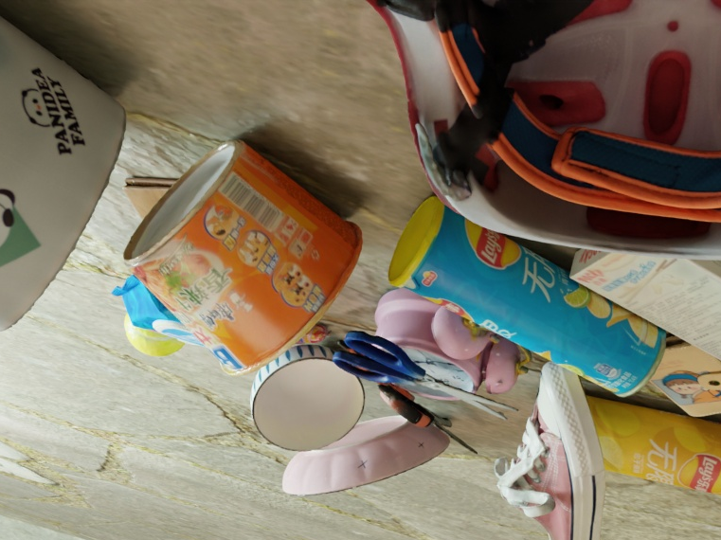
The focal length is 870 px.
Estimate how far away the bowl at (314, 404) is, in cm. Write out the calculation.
Edge pixels: (250, 397), (364, 397)
True size parallel to the image plane ≈ 11.9 cm
Size in pixels = 364 - 250 = 114 px
Depth = focal length · true size / size in pixels = 870 · 11.9 / 114 = 90.8 cm
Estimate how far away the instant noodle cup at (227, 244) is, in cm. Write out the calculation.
Edge pixels: (174, 182), (315, 325)
True size parallel to the image plane ≈ 14.7 cm
Size in pixels = √((315 - 174)² + (325 - 182)²) = 201 px
Depth = focal length · true size / size in pixels = 870 · 14.7 / 201 = 63.6 cm
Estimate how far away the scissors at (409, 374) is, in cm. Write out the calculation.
Edge pixels: (337, 350), (515, 409)
True size parallel to the image plane ≈ 16.2 cm
Size in pixels = √((515 - 337)² + (409 - 350)²) = 188 px
Depth = focal length · true size / size in pixels = 870 · 16.2 / 188 = 75.0 cm
